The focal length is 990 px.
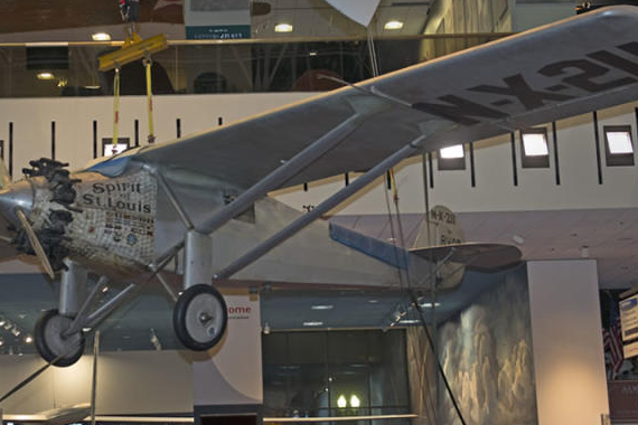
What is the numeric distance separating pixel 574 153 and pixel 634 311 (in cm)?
295

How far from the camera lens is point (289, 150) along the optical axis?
8.10 meters

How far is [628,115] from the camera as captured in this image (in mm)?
14986

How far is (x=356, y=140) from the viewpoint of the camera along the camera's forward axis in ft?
26.7

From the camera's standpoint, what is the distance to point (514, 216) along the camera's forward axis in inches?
591

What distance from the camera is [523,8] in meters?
15.8

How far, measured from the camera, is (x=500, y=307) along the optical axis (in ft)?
63.1

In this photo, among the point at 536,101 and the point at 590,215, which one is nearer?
the point at 536,101

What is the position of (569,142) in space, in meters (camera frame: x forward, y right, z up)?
(15.00, 3.72, 1.04)

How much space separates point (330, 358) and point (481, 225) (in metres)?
10.00

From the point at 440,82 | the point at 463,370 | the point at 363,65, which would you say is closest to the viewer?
the point at 440,82

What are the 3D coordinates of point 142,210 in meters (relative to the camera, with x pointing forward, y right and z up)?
(7.96, -1.42, 0.01)

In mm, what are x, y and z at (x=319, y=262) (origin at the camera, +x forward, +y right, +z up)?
(9749, 4, -491)

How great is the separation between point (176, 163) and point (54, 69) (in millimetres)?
7359

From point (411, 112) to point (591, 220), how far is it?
8.64 m

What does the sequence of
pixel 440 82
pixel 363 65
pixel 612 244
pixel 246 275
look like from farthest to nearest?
pixel 612 244 > pixel 363 65 > pixel 246 275 > pixel 440 82

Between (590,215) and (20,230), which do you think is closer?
(20,230)

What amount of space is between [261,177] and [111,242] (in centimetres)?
152

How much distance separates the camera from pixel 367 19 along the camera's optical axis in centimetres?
804

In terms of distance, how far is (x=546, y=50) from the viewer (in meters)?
6.73

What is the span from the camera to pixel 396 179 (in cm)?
1476

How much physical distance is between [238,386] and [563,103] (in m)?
9.99

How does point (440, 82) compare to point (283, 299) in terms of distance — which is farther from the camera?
point (283, 299)
